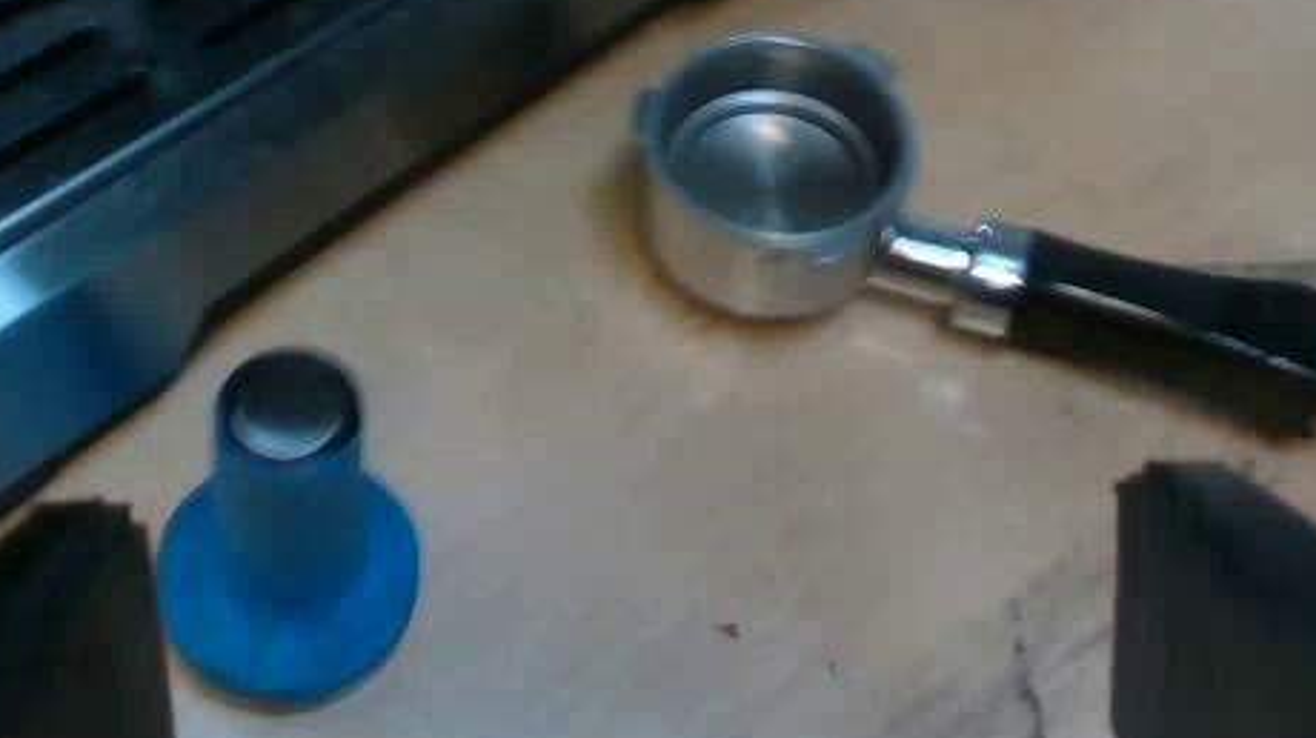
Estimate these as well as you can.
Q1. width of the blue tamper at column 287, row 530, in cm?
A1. 4.7 cm

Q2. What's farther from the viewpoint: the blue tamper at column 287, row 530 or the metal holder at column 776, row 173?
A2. The metal holder

